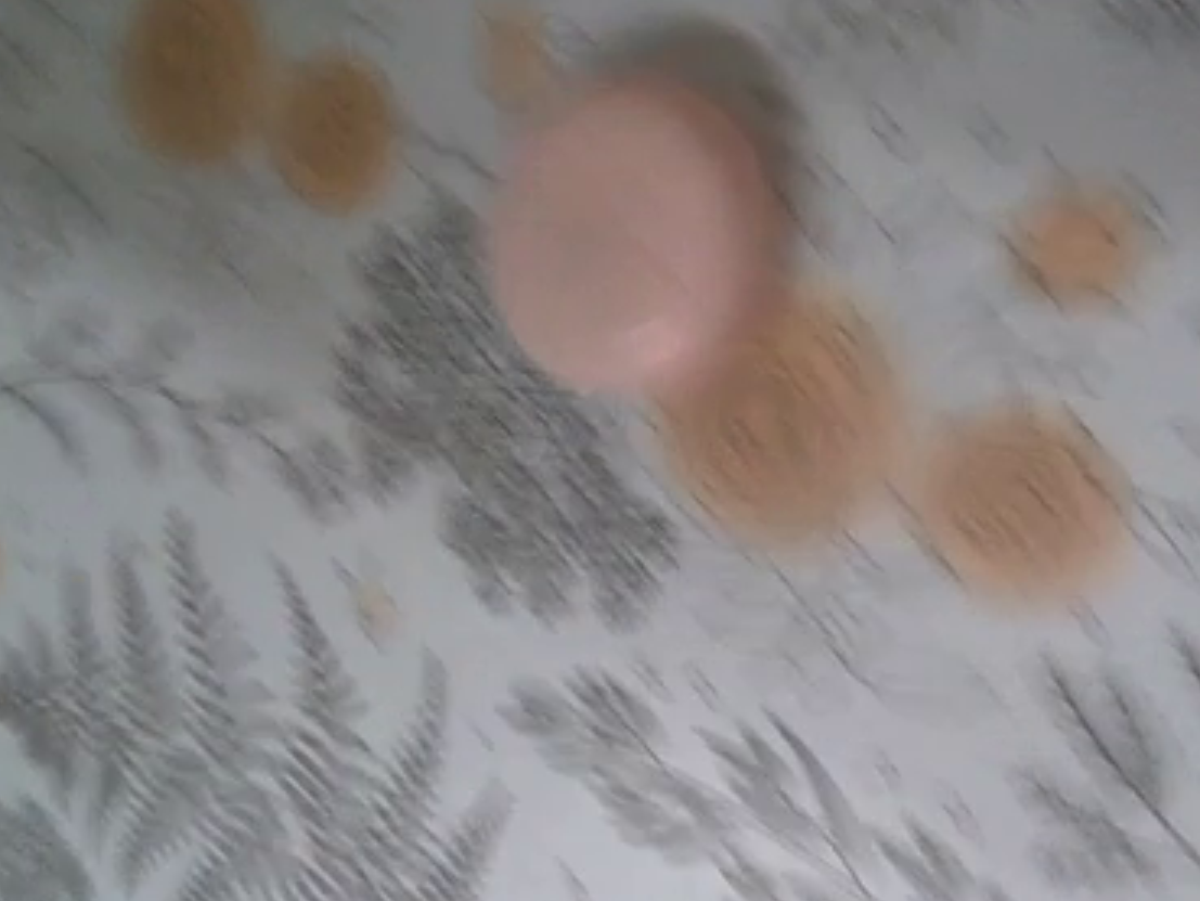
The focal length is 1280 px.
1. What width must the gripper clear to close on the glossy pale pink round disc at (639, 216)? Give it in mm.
about 48mm
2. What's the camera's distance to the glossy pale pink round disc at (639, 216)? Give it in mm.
about 190mm
